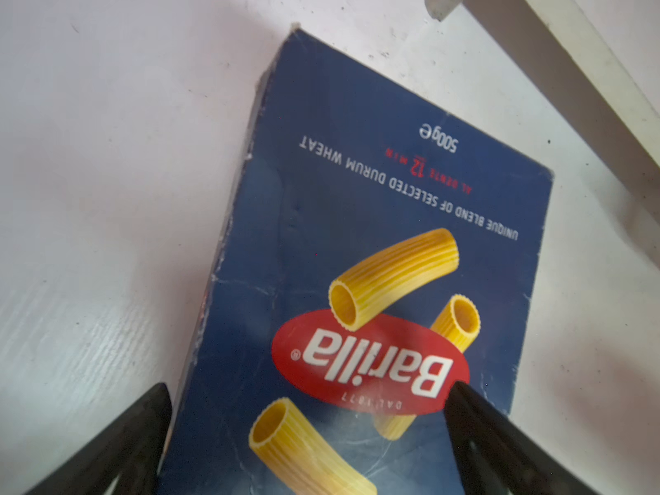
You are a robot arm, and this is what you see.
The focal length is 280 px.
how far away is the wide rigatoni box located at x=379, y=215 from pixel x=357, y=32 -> Approximately 14.6 cm.
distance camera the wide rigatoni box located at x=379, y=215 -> 10.8 cm, roughly.
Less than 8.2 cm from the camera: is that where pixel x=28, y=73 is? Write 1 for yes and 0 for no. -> 0
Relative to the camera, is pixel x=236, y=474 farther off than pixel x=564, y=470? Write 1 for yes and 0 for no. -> 1
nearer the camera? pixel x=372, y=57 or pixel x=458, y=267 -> The nearer one is pixel x=458, y=267.
